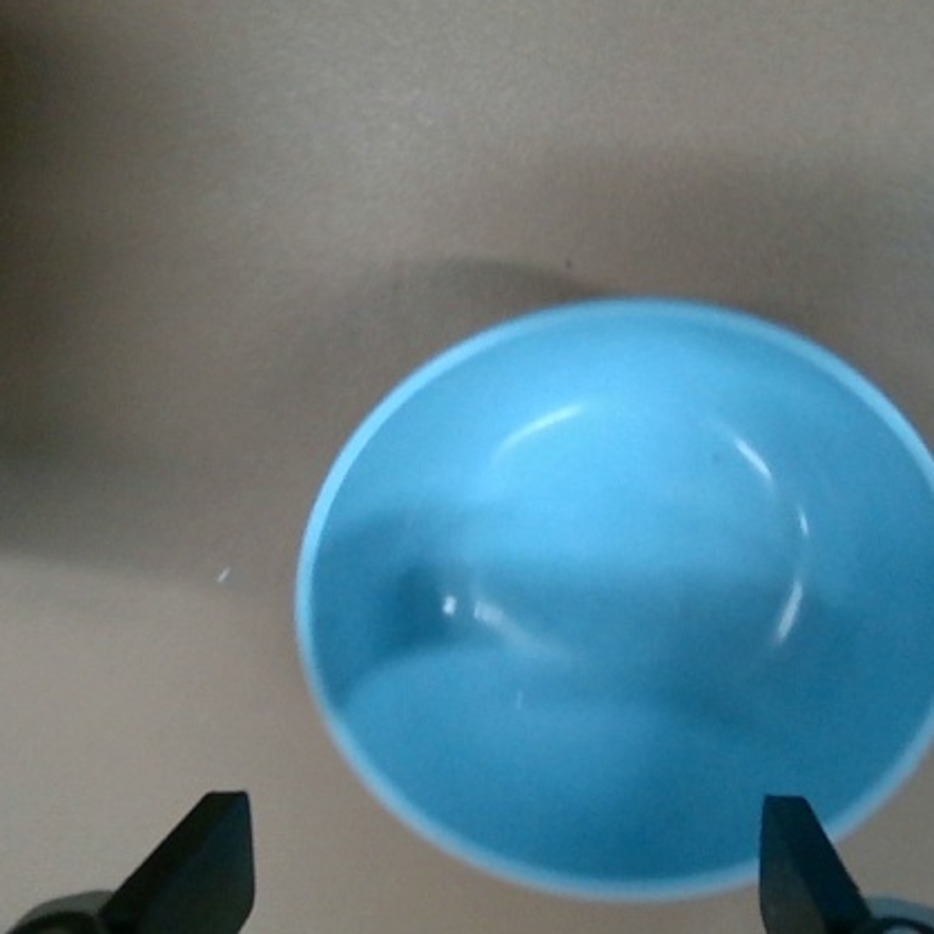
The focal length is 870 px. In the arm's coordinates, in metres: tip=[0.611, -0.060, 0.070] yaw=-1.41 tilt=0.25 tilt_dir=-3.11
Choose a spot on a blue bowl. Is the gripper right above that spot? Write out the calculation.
Blue bowl: pixel (631, 598)
Spot straight below the gripper: (523, 707)
Error right in the image ~ 0.027 m
Error up in the image ~ 0.024 m
Image right, in the arm's axes = (cos(yaw), sin(yaw)) = (cos(-1.41), sin(-1.41)) = (0.160, -0.987)
Image up, in the arm's axes = (-sin(yaw), cos(yaw)) = (0.987, 0.160)
Move = error right * image right + error up * image up = 0.027 * (0.160, -0.987) + 0.024 * (0.987, 0.160) = (0.028, -0.023) m
New position = tip + move = (0.611, -0.060) + (0.028, -0.023) = (0.639, -0.083) m
Length of the move = sqrt(0.028**2 + (-0.023)**2) = 0.036 m
Lined up (within 0.02 m)? 0.036 >= 0.02, so no
